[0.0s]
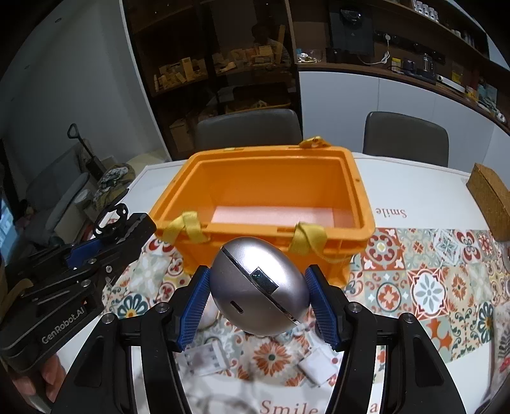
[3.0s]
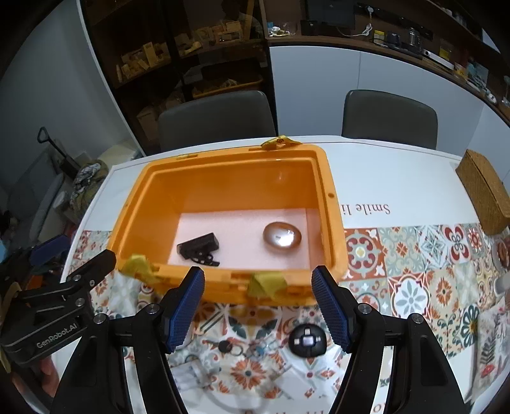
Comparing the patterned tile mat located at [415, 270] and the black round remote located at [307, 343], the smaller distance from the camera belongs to the black round remote.
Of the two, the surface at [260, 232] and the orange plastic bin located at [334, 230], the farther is the surface at [260, 232].
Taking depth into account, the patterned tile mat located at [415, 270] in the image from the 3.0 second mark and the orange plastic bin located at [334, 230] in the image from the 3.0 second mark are 24 cm apart.
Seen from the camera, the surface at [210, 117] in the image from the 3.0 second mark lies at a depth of 53 cm.
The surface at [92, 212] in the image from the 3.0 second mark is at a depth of 48 cm.
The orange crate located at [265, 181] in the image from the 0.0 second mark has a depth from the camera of 37 cm.
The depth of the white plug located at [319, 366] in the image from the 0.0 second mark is 19 cm.
